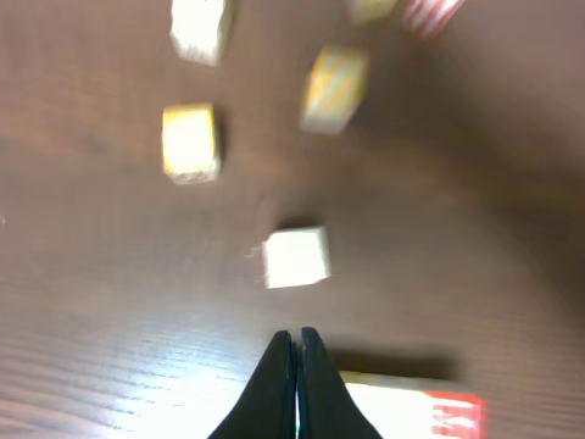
How do the spot at (176, 331) and the spot at (268, 415) compare, which is closer to the camera?
The spot at (268, 415)

How far away from the viewer does the spot at (580, 222) sit? Use centimetres.
29.0 centimeters

What depth would a depth sensor at the camera report for the spot at (388, 306)? Use centimetres.
27.6 centimeters

The spot at (544, 93) — depth? Use centimetres.
30.8 centimeters

Quick one: depth of the spot at (249, 214)? Use centimetres.
28.5 centimeters

How much distance separates the camera from the spot at (110, 327)? Use centimetres.
26.9 centimeters

